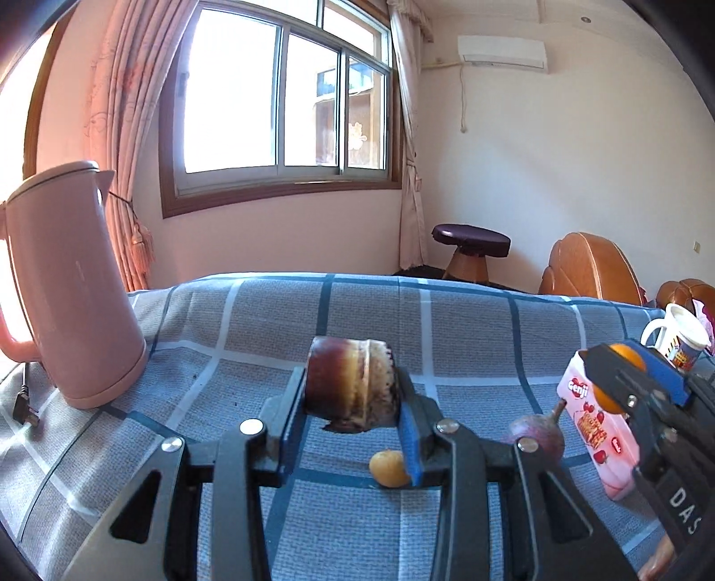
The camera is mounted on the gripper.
Of the spot at (185, 304) and the spot at (392, 175), the one with the larger depth is the spot at (392, 175).
Of the spot at (288, 515) and the spot at (233, 258), the one with the larger depth is the spot at (233, 258).
Of the spot at (209, 339) and the spot at (381, 272), the one with the larger depth is the spot at (381, 272).
The camera sees the spot at (424, 100) at a depth of 189.8 cm.
The 3D distance between the spot at (424, 100) and the spot at (185, 304) comes to 261.8 cm.
